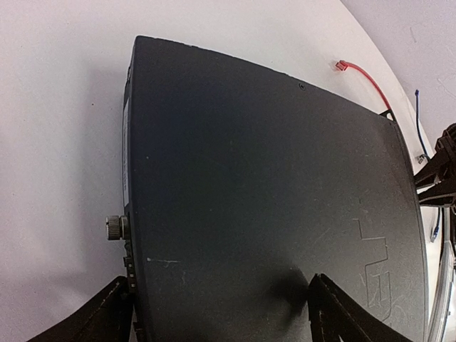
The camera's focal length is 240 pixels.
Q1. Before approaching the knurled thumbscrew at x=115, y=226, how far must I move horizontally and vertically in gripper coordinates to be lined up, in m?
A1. Move the gripper 0.041 metres to the left and 0.030 metres up.

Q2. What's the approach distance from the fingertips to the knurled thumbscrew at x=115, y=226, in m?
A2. Estimated 0.006 metres.

